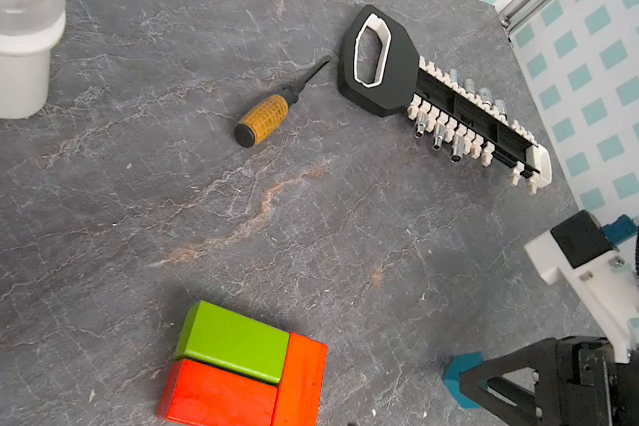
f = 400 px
longest dimension the green bar seen at (228, 341)
(Unit: cm)
Answer: 6.3 centimeters
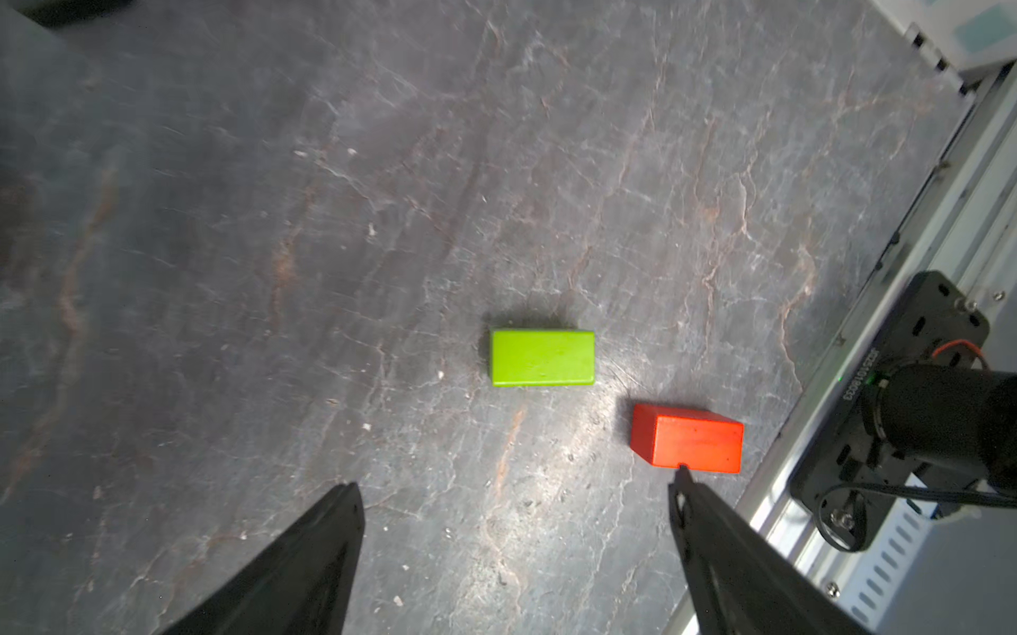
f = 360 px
longest dimension the green block seen at (534, 358)
(Unit: cm)
Answer: 6.0 centimeters
